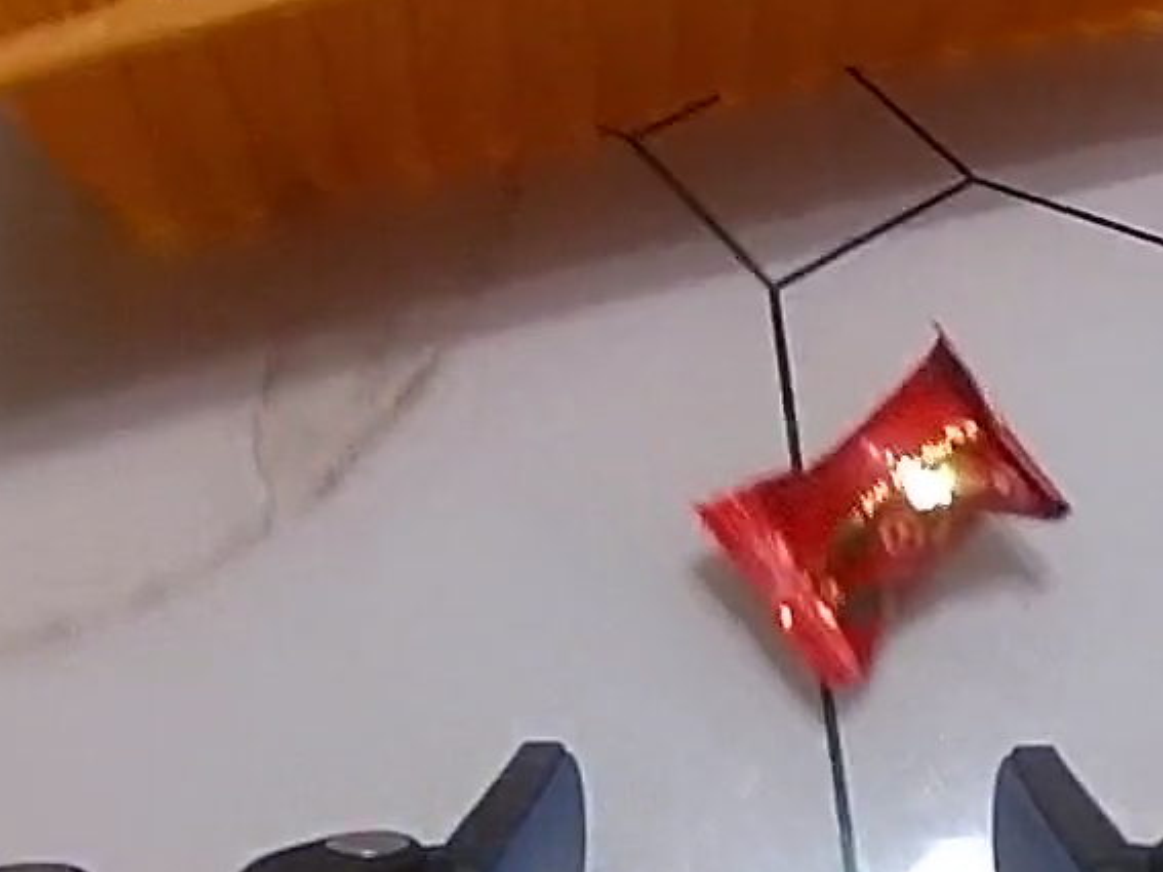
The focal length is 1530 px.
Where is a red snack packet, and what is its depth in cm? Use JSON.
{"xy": [831, 538], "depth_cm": 21.6}
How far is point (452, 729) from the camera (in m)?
0.21
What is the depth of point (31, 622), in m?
0.22
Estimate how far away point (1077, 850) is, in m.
0.11
